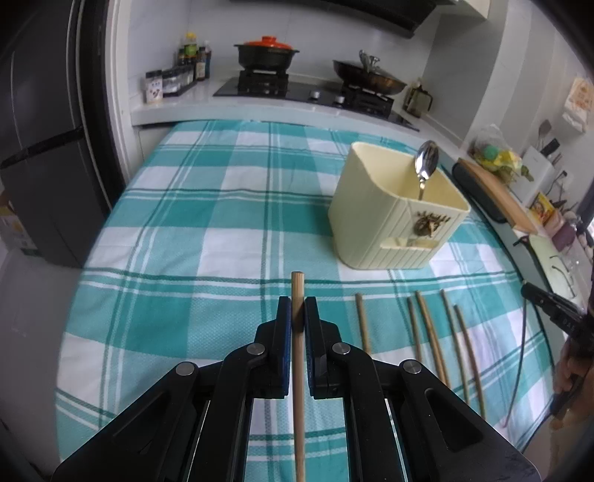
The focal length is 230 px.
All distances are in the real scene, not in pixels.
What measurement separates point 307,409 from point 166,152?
0.517 metres

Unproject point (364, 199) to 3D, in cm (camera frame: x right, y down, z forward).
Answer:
(7.4, -5.0, 23.5)

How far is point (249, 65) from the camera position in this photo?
0.614 metres

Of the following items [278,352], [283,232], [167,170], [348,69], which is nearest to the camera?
[278,352]

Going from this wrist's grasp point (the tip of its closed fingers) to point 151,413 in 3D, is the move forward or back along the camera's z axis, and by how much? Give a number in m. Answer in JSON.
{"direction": "back", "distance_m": 0.088}

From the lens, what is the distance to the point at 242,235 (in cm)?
29.7

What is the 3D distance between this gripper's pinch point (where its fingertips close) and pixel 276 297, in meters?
0.121

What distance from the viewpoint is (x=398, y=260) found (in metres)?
0.287

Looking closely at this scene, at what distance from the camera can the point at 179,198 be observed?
32.4 centimetres

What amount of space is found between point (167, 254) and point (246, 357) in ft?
0.782

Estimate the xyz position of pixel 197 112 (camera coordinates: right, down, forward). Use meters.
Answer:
(-0.267, -0.365, 0.511)

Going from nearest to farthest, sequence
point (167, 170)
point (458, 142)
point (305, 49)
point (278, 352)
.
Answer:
point (278, 352), point (167, 170), point (458, 142), point (305, 49)

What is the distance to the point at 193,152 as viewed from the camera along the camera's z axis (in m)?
0.422

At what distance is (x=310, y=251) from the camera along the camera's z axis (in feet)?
0.986

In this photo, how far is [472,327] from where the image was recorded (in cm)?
25.6

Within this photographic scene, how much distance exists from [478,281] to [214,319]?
0.436m

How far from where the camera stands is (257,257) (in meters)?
0.279

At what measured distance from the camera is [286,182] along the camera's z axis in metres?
0.394

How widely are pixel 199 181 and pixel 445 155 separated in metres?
0.747

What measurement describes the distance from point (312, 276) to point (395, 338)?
0.126 metres

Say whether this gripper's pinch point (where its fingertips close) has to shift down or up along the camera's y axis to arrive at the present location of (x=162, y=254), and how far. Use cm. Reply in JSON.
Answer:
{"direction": "up", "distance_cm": 2.3}

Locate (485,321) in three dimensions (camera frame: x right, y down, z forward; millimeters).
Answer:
(315, 125, 265)

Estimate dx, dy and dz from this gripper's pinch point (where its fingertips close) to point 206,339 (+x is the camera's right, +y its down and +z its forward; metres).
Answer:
(-0.088, 0.059, 0.072)

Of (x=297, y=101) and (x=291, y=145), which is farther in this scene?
(x=297, y=101)

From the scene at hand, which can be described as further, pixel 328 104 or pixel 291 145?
pixel 328 104

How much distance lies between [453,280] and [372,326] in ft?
0.621

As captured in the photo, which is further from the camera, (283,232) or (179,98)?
(179,98)
